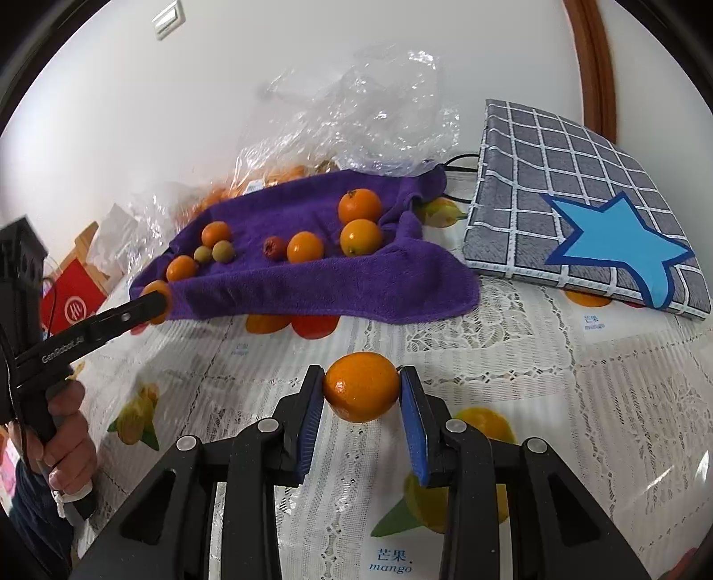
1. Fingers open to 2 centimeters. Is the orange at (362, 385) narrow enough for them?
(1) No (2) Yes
(1)
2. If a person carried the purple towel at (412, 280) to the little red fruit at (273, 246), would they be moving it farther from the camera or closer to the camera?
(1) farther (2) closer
(1)
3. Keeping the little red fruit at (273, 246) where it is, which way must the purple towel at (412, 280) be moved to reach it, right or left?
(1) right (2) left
(2)
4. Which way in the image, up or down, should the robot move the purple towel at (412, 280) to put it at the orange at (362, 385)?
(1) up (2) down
(2)
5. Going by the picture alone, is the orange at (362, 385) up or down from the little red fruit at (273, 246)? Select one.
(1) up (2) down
(2)
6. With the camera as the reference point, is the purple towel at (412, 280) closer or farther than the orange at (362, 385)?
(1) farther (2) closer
(1)
